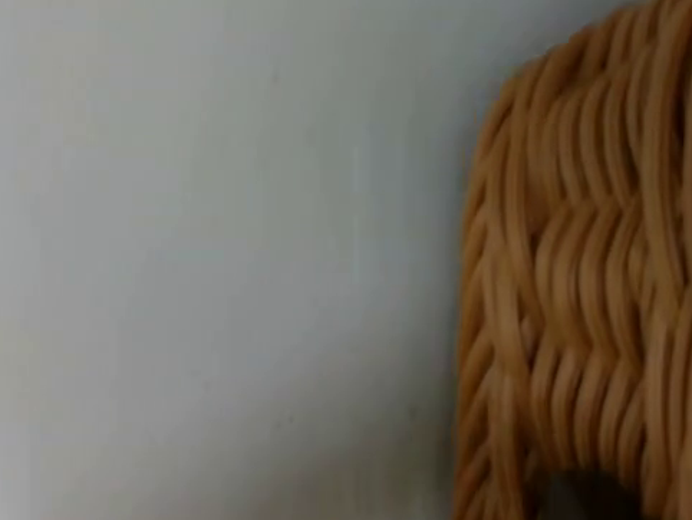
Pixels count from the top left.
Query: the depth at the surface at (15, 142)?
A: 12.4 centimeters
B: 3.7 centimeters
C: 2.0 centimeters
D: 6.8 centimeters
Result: A
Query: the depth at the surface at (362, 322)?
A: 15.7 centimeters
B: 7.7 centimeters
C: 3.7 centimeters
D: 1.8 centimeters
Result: A
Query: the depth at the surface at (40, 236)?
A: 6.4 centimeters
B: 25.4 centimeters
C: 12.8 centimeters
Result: C
